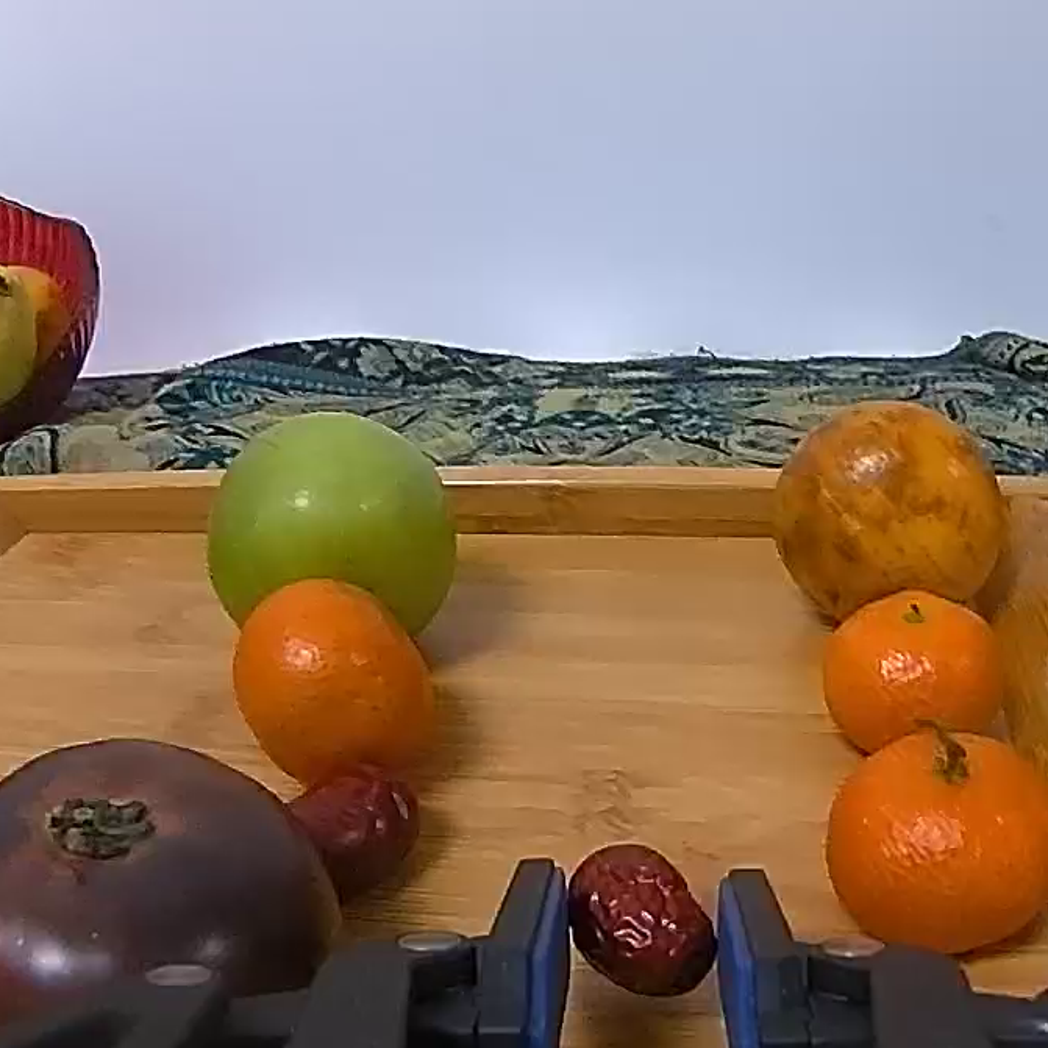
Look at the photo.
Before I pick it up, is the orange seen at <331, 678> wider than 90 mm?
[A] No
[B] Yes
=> [A] No
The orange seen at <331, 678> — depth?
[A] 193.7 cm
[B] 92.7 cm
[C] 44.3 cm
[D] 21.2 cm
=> [D] 21.2 cm
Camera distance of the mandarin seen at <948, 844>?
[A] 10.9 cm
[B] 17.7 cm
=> [B] 17.7 cm
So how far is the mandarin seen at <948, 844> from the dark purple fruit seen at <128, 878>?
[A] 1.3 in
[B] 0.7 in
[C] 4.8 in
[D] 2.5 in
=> [C] 4.8 in
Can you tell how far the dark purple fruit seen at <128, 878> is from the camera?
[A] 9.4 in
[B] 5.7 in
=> [B] 5.7 in
